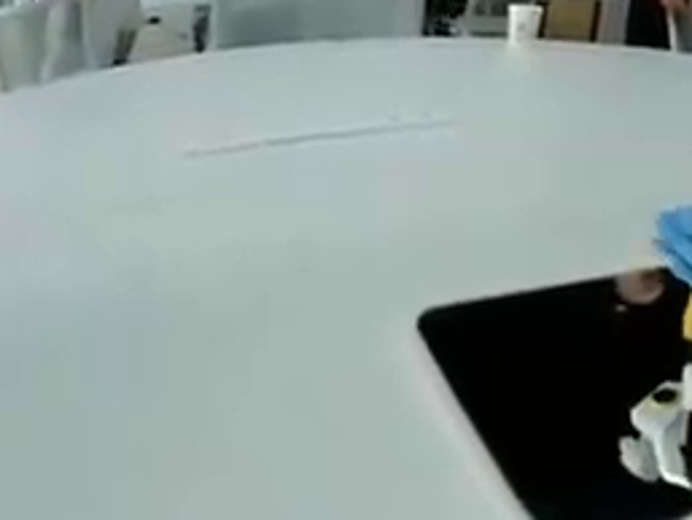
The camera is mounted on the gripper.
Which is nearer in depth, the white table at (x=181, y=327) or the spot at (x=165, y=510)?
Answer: The spot at (x=165, y=510).
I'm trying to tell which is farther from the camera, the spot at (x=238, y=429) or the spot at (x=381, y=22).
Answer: The spot at (x=381, y=22).
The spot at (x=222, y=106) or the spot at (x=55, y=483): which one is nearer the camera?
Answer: The spot at (x=55, y=483).
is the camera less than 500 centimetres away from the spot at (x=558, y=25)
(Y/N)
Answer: Y.
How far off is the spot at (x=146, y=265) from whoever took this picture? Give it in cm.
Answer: About 38.3 centimetres.
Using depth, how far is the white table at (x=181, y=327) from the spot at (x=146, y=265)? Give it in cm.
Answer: About 8.7 centimetres.
